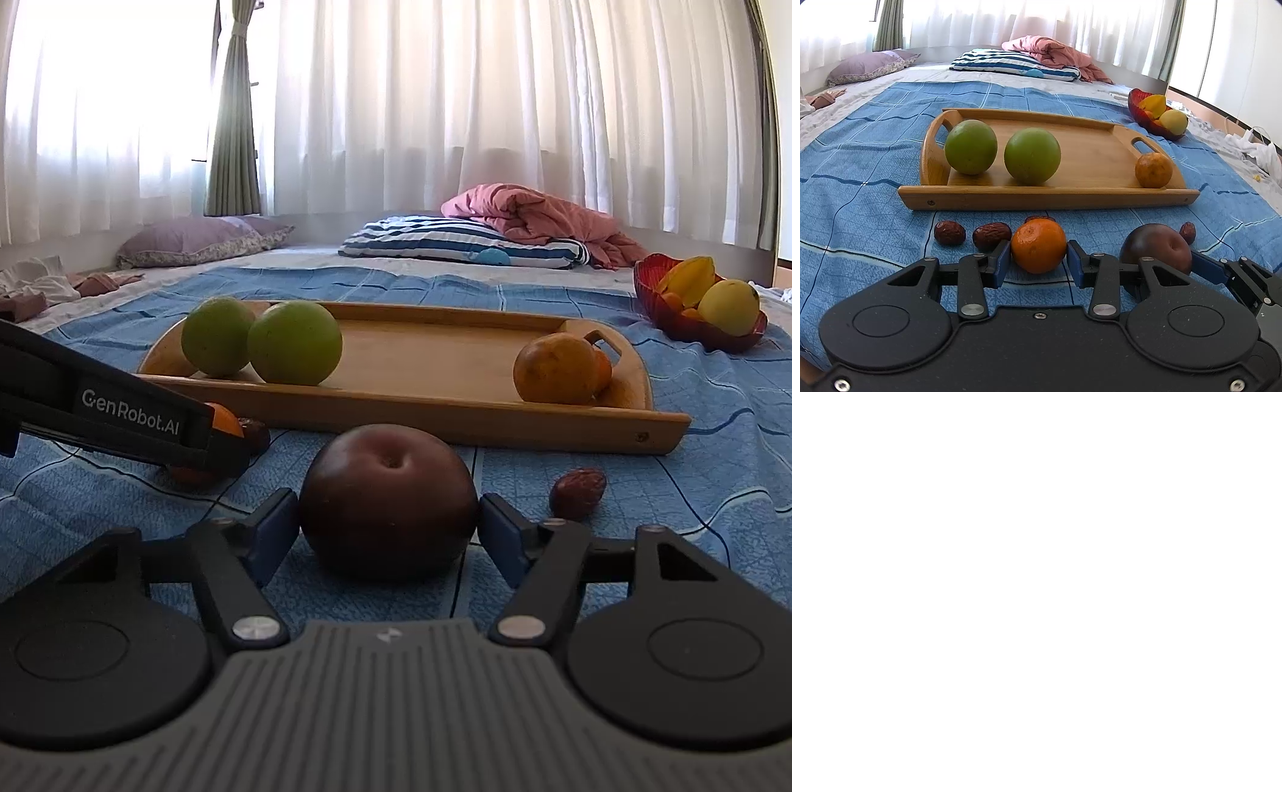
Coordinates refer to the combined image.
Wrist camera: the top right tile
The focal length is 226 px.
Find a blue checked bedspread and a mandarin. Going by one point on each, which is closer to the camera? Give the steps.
Blue checked bedspread: at (875, 126), depth: about 32.3 cm
Mandarin: at (1037, 246), depth: about 13.4 cm
Compare the depths: 13.4 < 32.3
Closer to the camera: mandarin
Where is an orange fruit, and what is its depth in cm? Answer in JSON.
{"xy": [1153, 169], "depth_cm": 25.6}
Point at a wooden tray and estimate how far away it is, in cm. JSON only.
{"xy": [1049, 197], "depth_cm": 21.3}
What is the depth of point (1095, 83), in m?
1.296
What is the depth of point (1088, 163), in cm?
31.2
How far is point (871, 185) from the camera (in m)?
0.201
